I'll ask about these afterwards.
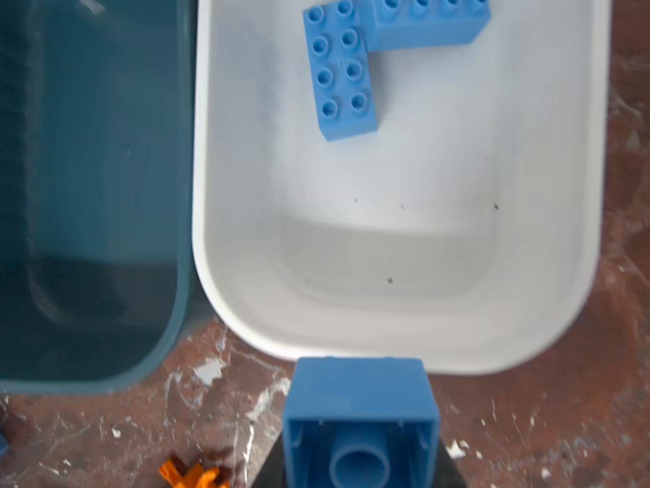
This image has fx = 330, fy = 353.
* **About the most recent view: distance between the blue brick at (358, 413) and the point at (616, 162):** 203 mm
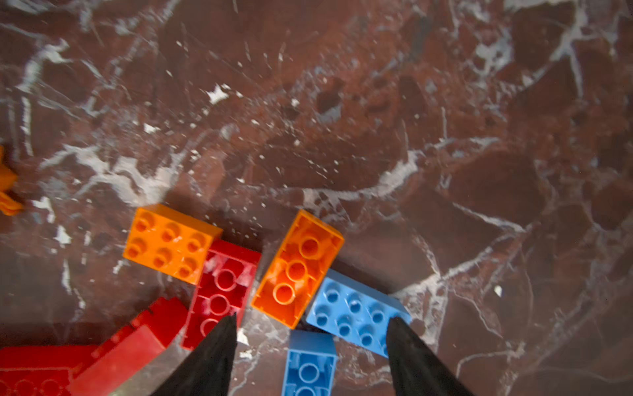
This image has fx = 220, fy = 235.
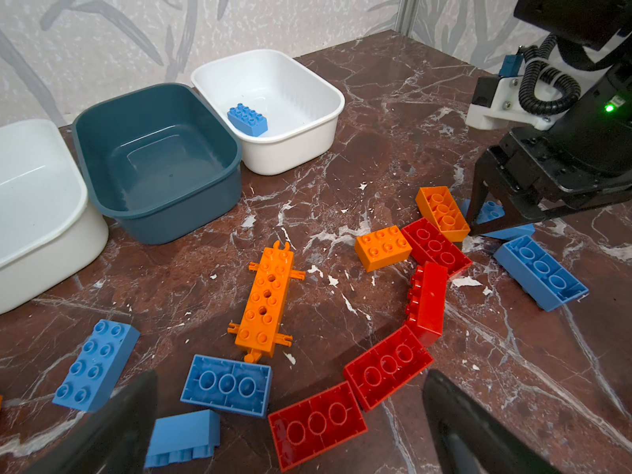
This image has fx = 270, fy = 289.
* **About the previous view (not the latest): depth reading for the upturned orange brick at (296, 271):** 144 mm
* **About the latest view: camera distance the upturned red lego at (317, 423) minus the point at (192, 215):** -90 mm
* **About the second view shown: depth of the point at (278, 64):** 148 mm
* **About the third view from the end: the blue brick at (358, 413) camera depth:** 65 mm
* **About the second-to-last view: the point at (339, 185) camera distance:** 158 mm
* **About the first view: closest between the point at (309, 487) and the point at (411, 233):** the point at (309, 487)
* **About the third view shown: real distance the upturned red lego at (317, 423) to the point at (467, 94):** 556 mm
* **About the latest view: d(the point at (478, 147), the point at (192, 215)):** 409 mm
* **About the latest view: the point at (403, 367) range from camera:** 221 mm
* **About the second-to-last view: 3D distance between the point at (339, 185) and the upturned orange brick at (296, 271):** 61 mm
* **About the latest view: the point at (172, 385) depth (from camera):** 216 mm
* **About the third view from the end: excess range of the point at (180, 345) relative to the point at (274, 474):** 151 mm
